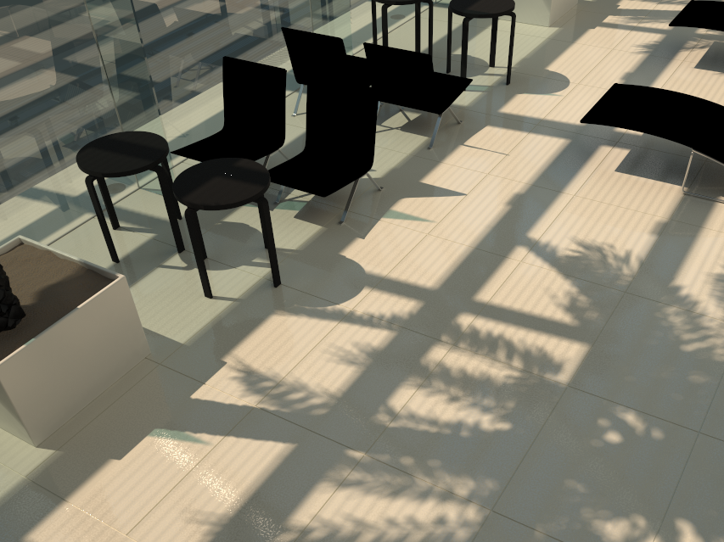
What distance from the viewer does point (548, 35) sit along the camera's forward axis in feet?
31.9

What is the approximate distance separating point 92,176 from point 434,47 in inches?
205

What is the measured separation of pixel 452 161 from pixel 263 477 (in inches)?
157

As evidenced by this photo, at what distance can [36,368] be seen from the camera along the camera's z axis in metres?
4.31

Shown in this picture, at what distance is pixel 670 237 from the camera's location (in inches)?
235

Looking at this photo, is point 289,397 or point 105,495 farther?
point 289,397

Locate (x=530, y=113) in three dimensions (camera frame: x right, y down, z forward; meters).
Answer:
(1.73, -1.59, 7.93)

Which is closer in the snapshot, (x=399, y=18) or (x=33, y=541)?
(x=33, y=541)

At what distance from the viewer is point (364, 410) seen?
4.56 metres

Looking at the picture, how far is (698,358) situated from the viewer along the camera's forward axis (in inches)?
188

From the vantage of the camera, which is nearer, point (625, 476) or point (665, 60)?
point (625, 476)

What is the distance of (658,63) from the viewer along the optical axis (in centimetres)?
884

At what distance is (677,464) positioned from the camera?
13.3ft

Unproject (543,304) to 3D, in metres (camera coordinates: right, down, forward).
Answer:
(1.31, 0.24, 5.33)

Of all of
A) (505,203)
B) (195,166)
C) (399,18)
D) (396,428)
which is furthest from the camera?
(399,18)

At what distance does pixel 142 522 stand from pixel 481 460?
1942 millimetres

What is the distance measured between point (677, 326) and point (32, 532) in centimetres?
428

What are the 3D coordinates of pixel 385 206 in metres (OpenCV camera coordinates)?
(0.21, -0.54, 6.56)

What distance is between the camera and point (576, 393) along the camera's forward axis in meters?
4.58

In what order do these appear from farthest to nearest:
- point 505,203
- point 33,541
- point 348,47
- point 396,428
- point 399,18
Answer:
1. point 399,18
2. point 348,47
3. point 505,203
4. point 396,428
5. point 33,541

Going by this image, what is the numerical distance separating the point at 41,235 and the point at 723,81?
7068mm

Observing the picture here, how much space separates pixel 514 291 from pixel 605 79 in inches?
161

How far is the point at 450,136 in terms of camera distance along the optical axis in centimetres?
758
